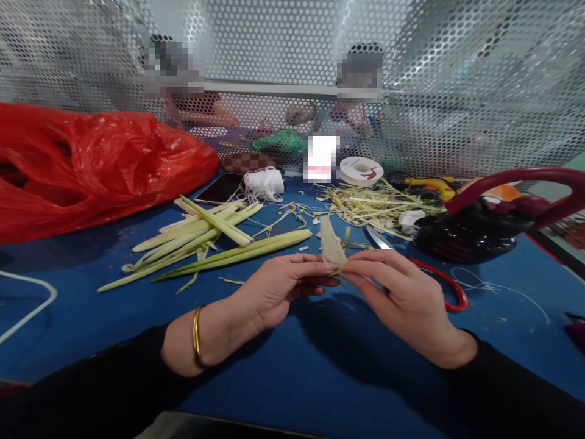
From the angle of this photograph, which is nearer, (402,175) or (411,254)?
(411,254)

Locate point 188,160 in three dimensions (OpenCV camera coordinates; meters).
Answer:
(-0.219, -0.164, 0.391)

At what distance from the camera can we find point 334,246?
0.225m

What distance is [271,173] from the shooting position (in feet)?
1.383

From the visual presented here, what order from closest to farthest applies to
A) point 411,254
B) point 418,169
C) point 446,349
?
1. point 446,349
2. point 411,254
3. point 418,169

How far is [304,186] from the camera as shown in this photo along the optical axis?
51.3 centimetres

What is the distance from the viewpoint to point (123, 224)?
36.3 cm

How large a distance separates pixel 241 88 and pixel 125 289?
0.547 m

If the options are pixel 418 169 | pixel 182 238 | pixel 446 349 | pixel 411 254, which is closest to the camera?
pixel 446 349

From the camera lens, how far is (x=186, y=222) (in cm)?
34.2

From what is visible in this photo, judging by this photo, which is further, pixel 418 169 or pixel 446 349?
pixel 418 169

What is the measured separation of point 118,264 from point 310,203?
15.16 inches

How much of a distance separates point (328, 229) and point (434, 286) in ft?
0.389

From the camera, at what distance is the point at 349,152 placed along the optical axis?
1.727ft

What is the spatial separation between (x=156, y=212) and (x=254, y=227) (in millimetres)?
219

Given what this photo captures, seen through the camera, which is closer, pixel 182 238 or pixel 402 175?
pixel 182 238

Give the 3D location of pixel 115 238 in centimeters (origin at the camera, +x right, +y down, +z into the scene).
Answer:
(-31.6, 4.6, 32.9)

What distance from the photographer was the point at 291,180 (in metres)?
0.540

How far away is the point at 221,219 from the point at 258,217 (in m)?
0.080

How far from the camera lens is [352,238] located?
0.367 metres

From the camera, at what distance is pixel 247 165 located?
50.9 cm

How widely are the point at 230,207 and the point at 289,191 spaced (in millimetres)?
166

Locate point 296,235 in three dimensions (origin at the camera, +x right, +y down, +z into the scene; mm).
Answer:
(7, 38, 338)
